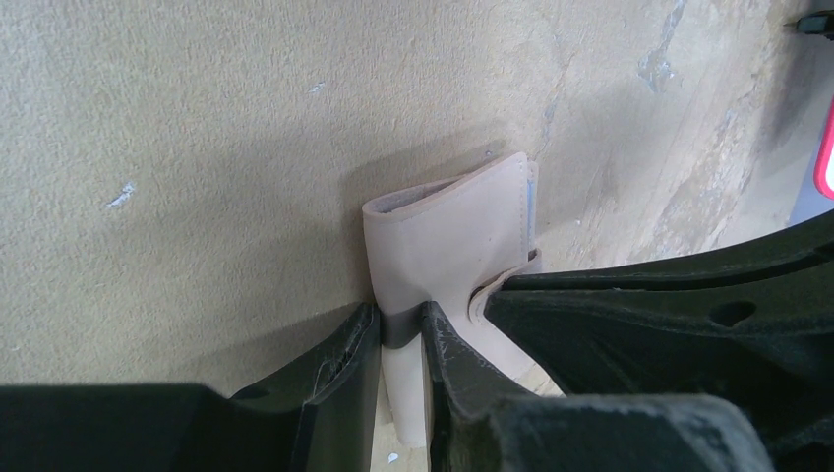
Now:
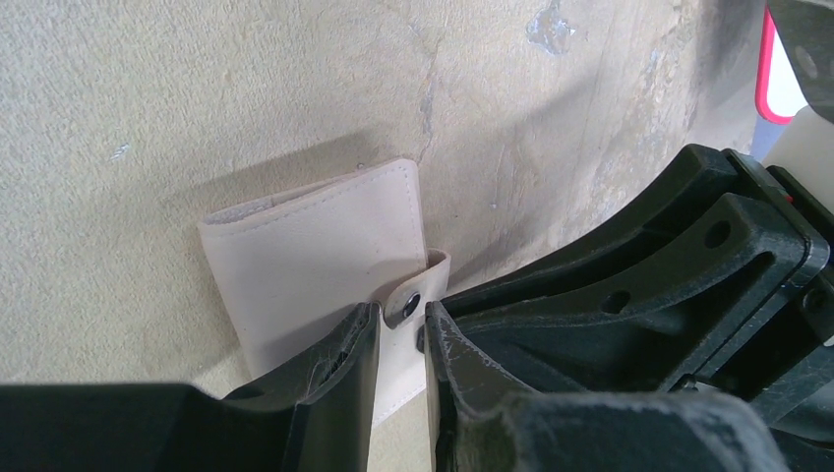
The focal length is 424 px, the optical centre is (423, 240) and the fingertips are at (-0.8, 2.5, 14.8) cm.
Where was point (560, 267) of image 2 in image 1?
[672, 276]
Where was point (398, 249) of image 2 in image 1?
[506, 240]
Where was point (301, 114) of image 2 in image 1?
[456, 92]
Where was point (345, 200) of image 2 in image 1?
[475, 192]
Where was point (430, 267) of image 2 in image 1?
[527, 262]
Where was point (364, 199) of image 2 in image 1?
[489, 190]
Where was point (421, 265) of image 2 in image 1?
[522, 260]
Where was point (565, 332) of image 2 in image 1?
[651, 336]
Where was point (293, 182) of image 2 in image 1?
[437, 160]
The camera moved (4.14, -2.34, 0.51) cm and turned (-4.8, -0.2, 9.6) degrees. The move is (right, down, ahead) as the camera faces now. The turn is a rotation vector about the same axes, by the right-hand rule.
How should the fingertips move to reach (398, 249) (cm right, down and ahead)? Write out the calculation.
In image 1: (506, 240)
Lens distortion: small
With the camera's turn undone = (506, 240) rotated by (4.8, 0.2, -9.6) degrees = (504, 190)
Disparity in x = 504 − 398 = 106 px
Pixels from centre = 504 − 423 = 81 px
Depth = (focal length × move right − pixels from centre × move ahead) / disparity = (424 × 4.14 − 81 × 0.51) / 106 = (1755.36 − 41.31) / 106 = 1714.05 / 106 = 16.2 cm
Right of the camera = (x − centre x) × depth / focal length = (398 − 423) × 16.2 / 424 = -1.0 cm
Down from the camera = (y − centre y) × depth / focal length = (249 − 240) × 16.2 / 424 = 0.3 cm
From the fingertips = (right, down, depth) − fingertips = (-1.0, 0.3, 16.2) − (-0.8, 2.5, 14.8) = (-0.2, -2.2, 1.4) cm
Between the fingers? no
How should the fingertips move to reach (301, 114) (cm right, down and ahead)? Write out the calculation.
In image 1: (456, 92)
Lens distortion: small
With the camera's turn undone = (456, 92) rotated by (4.8, 0.2, -9.6) degrees = (430, 47)
Disparity in x = 430 − 301 = 129 px
Pixels from centre = 430 − 423 = 7 px
Depth = (focal length × move right − pixels from centre × move ahead) / disparity = (424 × 4.14 − 7 × 0.51) / 129 = (1755.36 − 3.57) / 129 = 1751.79 / 129 = 13.6 cm
Right of the camera = (x − centre x) × depth / focal length = (301 − 423) × 13.6 / 424 = -3.9 cm
Down from the camera = (y − centre y) × depth / focal length = (114 − 240) × 13.6 / 424 = -4.0 cm
From the fingertips = (right, down, depth) − fingertips = (-3.9, -4.0, 13.6) − (-0.8, 2.5, 14.8) = (-3.1, -6.5, -1.2) cm
Between the fingers? no
